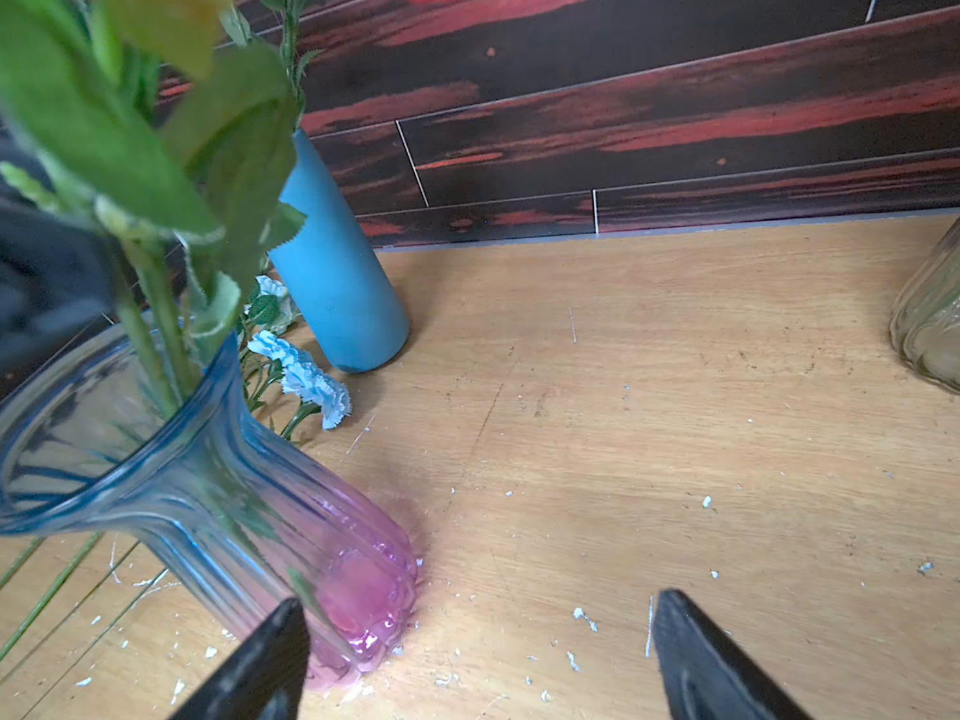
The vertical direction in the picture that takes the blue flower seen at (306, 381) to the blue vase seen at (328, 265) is up.
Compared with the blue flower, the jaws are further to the right in the image.
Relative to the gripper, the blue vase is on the left.
